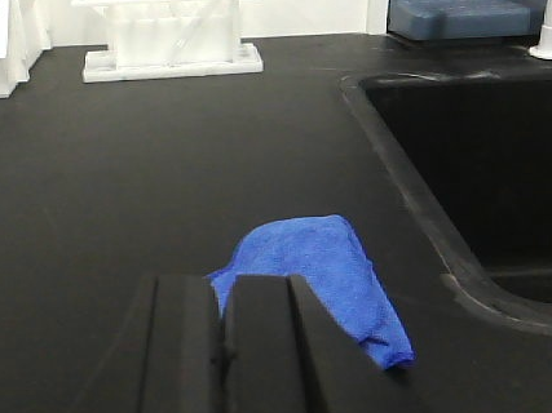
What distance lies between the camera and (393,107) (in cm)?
73.9

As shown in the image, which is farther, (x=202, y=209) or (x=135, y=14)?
(x=135, y=14)

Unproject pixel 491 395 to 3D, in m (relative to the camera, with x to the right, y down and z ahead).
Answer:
(0.103, 0.090, 0.331)

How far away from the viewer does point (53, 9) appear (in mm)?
840

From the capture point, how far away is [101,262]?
42.1 cm

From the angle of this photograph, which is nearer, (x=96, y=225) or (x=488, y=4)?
(x=96, y=225)

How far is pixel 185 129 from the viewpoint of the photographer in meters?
0.61

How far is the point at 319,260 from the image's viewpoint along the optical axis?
14.23 inches

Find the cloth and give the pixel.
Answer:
[319, 279]

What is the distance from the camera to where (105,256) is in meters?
0.43

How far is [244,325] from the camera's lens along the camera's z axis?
101mm

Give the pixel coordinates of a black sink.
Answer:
(507, 174)

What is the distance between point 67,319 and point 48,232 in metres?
0.10

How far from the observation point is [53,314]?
376mm

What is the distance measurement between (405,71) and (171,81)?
27.2 centimetres

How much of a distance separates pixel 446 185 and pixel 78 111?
439mm

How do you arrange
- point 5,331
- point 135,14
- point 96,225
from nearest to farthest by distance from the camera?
point 5,331 → point 96,225 → point 135,14

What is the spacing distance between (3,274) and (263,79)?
0.41 metres

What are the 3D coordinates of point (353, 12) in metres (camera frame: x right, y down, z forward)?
(0.109, -0.274, 0.895)
